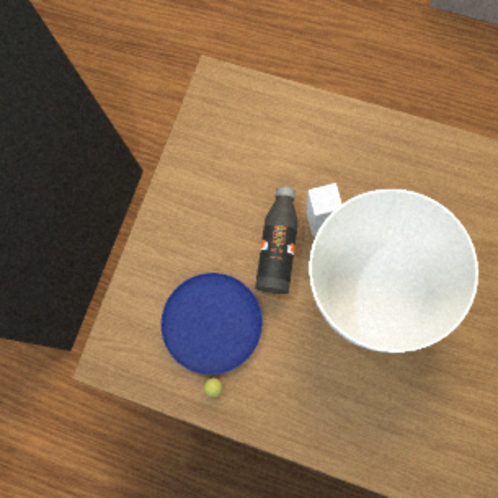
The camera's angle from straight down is 15 degrees.
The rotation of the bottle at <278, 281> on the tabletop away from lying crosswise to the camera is 82 degrees.
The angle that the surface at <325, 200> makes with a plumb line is 90 degrees.
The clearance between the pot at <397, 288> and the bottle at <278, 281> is 0.043m.
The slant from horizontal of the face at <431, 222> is 82 degrees.
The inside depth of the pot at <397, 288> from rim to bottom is 0.150m.
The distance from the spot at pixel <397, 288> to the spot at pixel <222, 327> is 0.272m.
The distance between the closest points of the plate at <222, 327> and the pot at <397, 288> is 0.093m.
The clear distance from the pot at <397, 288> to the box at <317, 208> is 0.008m.
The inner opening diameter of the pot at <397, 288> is 0.205m.
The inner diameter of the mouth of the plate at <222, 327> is 0.152m.
